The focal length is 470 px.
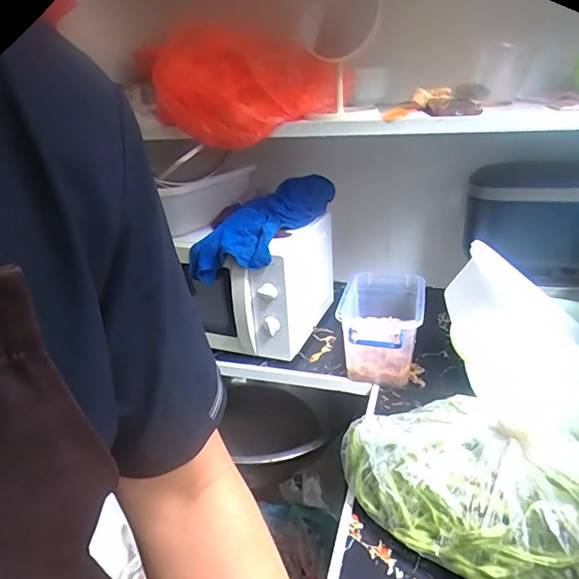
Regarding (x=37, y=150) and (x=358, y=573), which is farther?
(x=358, y=573)

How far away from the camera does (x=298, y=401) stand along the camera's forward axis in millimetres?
1302

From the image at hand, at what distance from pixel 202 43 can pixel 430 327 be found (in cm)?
70.5

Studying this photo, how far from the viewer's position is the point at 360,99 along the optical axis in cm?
75.9

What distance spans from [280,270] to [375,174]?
0.262m

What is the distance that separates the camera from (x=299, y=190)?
90.3 centimetres

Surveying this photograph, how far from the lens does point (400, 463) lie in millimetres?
597

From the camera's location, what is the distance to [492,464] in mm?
570

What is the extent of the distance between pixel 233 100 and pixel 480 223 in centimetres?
44.6

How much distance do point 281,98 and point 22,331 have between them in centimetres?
61.6

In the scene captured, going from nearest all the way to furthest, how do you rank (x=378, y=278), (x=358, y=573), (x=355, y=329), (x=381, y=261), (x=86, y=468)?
(x=86, y=468) < (x=358, y=573) < (x=355, y=329) < (x=378, y=278) < (x=381, y=261)

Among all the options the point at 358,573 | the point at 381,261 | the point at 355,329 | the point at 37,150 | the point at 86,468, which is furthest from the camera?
the point at 381,261

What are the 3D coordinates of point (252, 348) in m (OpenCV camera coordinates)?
(-0.072, 0.115, 0.921)

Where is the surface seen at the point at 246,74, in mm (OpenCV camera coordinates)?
(-65, -328, 722)

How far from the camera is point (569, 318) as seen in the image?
75.2cm

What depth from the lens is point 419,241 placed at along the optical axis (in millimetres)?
1013

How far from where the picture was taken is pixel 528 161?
25.11 inches

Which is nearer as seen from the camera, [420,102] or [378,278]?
[420,102]

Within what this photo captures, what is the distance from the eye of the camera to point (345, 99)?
720 mm

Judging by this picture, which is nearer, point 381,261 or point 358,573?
point 358,573

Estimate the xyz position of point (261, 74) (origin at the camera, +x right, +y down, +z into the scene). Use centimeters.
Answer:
(-4.3, -32.6, 71.8)

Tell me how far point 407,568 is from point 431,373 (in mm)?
359

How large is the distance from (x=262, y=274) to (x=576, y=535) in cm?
56.9
